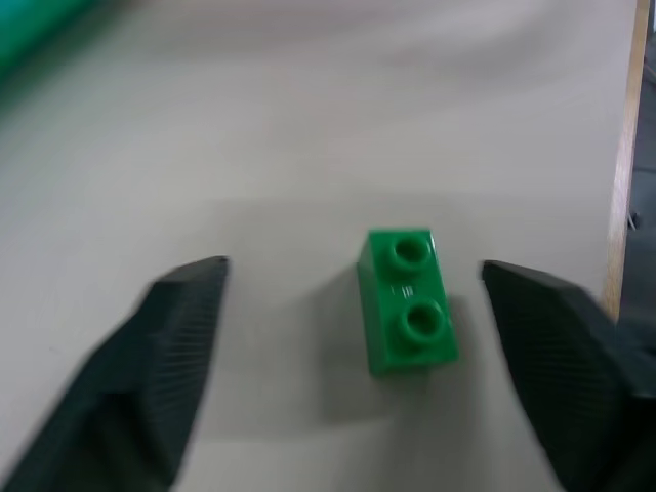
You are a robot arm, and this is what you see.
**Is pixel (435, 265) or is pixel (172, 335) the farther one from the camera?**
Pixel (435, 265).

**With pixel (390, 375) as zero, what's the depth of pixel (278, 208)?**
Around 2.2 centimeters.

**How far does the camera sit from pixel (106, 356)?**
Around 6.4 centimeters.

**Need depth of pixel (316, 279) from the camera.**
Around 11.3 centimeters.

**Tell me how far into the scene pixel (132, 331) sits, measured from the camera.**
Around 6.6 centimeters.

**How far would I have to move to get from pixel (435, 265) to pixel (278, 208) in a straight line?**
Around 5.0 centimeters.

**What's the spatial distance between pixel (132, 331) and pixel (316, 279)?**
Around 5.6 centimeters.

